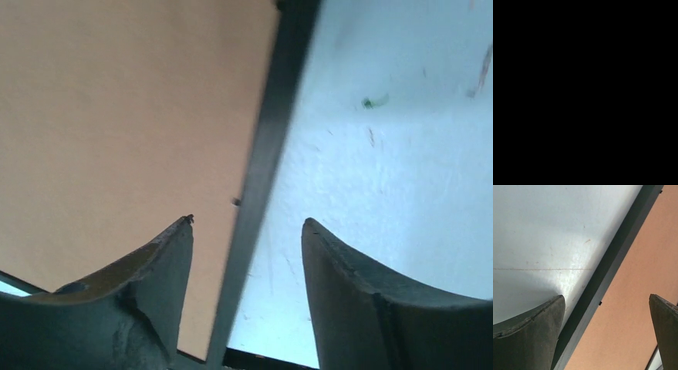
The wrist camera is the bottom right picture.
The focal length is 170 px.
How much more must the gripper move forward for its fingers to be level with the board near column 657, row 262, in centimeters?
About 10.8 cm.

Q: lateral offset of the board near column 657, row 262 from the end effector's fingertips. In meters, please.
Maybe 0.085 m to the right.

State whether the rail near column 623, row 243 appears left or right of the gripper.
The answer is right.

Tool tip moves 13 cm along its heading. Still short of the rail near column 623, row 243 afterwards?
No

